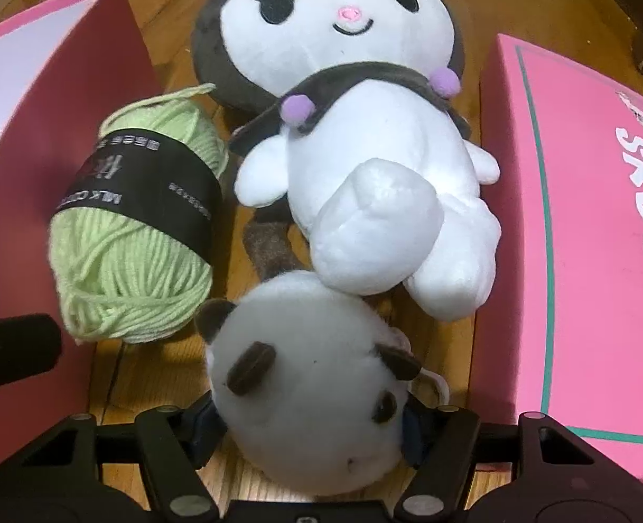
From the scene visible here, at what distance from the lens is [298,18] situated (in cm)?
14.5

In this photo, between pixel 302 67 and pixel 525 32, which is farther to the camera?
pixel 525 32

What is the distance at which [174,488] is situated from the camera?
0.06 meters

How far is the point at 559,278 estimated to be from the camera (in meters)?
0.14

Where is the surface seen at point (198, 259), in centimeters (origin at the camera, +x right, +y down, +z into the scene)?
(-5.2, -0.1, 16.1)

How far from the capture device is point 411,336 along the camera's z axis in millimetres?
185

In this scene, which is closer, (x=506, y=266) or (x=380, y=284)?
(x=380, y=284)

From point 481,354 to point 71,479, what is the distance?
6.53 inches

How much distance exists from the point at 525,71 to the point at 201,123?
0.20m

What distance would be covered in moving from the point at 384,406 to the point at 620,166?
0.20 metres

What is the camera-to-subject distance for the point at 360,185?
0.320ft

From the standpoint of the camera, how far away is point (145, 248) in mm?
139

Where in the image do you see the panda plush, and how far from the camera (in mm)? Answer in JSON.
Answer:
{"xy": [306, 400], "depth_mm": 97}

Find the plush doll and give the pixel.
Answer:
(364, 157)

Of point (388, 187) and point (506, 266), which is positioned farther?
point (506, 266)

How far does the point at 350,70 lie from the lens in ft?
0.48

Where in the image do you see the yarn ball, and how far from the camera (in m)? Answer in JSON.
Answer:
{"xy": [137, 230], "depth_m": 0.137}

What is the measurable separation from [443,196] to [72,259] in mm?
138

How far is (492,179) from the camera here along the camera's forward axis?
6.86 inches

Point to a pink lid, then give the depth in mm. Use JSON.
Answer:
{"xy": [602, 230], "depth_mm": 155}

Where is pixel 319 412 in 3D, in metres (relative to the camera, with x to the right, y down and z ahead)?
(0.000, 0.039, 0.097)
